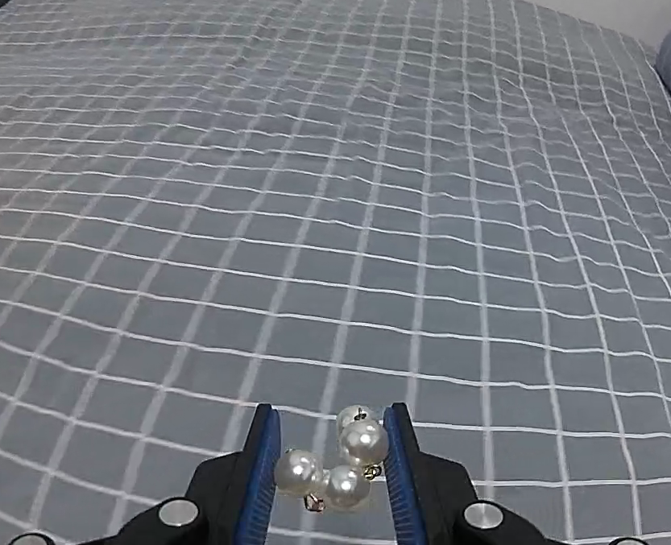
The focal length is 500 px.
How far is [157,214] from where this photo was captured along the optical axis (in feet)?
1.376

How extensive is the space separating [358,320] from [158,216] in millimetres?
204

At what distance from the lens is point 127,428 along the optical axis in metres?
0.265

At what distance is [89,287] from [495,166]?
1.413 ft

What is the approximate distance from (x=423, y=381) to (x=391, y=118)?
377 millimetres

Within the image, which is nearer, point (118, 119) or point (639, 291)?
point (639, 291)

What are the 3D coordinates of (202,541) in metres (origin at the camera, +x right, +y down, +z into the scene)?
(-0.022, 0.045, 0.073)

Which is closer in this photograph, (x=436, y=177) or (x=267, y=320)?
(x=267, y=320)

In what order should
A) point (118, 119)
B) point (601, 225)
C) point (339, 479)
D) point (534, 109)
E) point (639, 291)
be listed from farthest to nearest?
point (534, 109)
point (118, 119)
point (601, 225)
point (639, 291)
point (339, 479)

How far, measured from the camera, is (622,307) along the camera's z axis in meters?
0.376

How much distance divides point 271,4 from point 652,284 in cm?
77.7

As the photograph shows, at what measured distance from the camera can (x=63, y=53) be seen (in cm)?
73.2

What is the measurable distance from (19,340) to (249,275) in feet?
0.594

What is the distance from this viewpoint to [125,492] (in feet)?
0.770

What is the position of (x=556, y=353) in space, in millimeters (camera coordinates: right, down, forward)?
(161, 57, 334)

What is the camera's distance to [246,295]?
35.5 centimetres

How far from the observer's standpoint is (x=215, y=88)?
618mm

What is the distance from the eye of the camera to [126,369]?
0.297 m

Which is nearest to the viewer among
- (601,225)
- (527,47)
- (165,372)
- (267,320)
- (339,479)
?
(339,479)

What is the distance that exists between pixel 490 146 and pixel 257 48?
1.310 ft

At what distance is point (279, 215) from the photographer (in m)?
0.430

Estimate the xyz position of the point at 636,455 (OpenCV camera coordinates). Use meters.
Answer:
(0.199, 0.118, 0.268)

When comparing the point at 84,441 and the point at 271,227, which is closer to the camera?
the point at 84,441
